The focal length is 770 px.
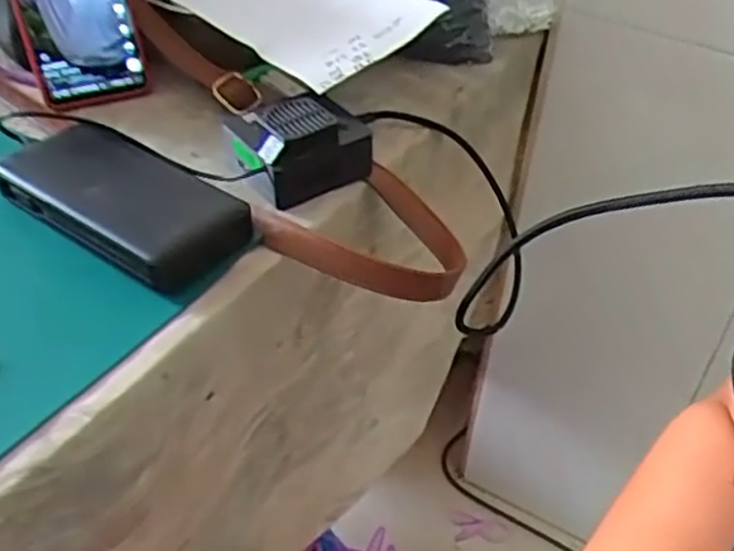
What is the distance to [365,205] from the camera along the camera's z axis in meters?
0.53

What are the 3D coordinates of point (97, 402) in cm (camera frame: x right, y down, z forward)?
(-12.6, 5.9, 36.7)

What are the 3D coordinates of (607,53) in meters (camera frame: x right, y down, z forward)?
(0.247, -0.229, 0.778)

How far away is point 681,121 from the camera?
0.86 m

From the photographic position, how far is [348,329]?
58.4 centimetres

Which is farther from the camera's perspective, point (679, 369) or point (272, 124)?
point (679, 369)

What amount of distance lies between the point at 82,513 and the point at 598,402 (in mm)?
679

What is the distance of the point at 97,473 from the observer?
370 millimetres

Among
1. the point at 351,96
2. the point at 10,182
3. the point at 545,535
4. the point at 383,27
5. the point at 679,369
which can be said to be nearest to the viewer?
the point at 10,182

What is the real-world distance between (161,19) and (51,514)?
37.3 centimetres

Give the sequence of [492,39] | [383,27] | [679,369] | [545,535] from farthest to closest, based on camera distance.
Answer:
[545,535], [679,369], [492,39], [383,27]

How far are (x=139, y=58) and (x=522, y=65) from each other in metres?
0.36

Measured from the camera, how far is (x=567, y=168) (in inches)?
34.75

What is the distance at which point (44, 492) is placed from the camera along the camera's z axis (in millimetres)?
346

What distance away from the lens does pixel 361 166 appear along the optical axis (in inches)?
20.20

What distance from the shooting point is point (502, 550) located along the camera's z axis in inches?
44.28

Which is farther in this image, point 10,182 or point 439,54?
point 439,54

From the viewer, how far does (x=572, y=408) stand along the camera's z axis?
36.39 inches

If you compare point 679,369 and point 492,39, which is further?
point 679,369

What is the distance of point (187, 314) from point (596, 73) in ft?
1.84

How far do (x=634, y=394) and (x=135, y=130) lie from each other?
2.095ft

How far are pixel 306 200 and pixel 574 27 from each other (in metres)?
0.39

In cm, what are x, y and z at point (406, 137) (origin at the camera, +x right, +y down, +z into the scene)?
(2.9, -10.2, 56.6)
